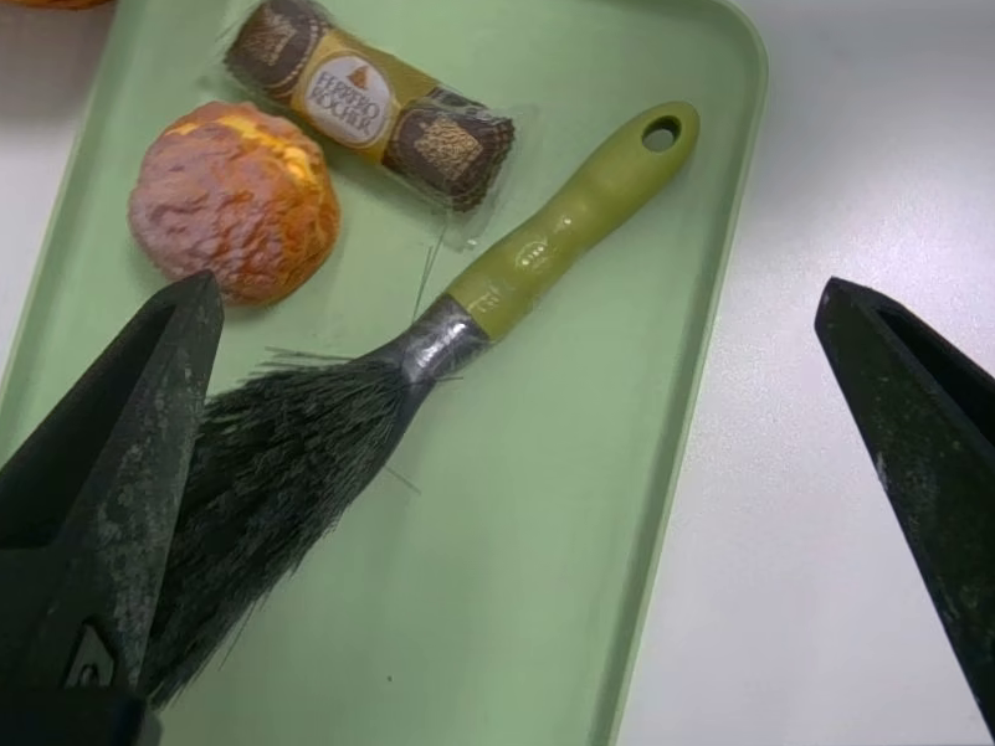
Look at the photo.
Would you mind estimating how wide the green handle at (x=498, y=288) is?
About 24 millimetres across.
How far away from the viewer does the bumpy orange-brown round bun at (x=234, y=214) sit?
Roughly 273 millimetres.
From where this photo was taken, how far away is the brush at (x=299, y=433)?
About 237 millimetres.
